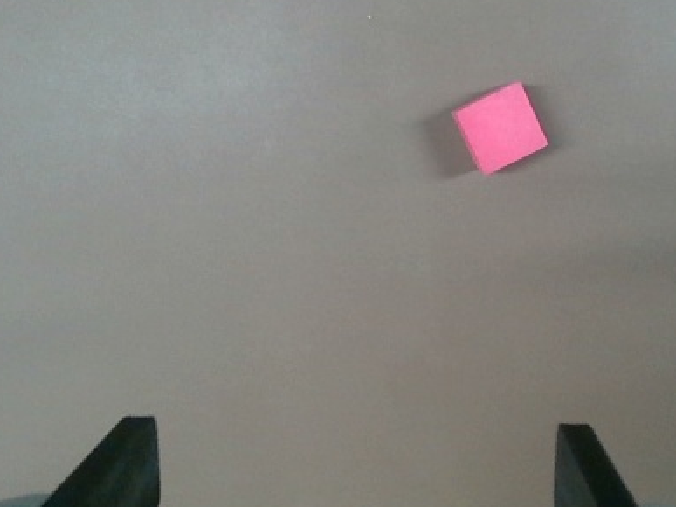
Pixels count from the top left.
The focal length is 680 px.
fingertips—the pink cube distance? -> 43.2 cm
